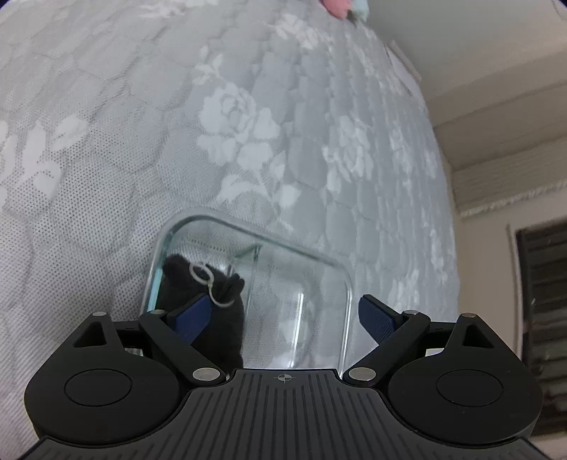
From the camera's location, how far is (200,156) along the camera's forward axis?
24.2 centimetres

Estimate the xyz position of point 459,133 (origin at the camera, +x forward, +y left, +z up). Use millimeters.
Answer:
(1303, -1086, 624)

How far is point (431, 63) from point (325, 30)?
83.4 centimetres

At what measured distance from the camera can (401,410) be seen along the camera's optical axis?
0.149 feet

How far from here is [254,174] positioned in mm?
282

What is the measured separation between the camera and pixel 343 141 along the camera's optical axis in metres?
0.42

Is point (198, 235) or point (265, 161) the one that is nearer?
point (198, 235)

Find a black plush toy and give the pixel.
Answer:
[209, 287]

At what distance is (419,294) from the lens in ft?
1.65

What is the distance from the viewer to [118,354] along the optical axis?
61 millimetres

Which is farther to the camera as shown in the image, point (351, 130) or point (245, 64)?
point (351, 130)

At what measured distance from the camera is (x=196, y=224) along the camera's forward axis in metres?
0.23

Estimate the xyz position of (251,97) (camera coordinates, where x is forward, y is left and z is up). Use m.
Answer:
(0.301, 0.042, 0.171)

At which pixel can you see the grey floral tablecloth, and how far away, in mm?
(247,117), 292 mm

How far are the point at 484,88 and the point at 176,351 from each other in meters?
1.62

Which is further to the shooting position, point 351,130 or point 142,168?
point 351,130

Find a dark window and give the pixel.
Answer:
[542,318]

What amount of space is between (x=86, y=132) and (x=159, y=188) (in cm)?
8.7

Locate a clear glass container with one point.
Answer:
[333,268]

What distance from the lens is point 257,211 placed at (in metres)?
0.28

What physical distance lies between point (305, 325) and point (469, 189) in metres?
1.75
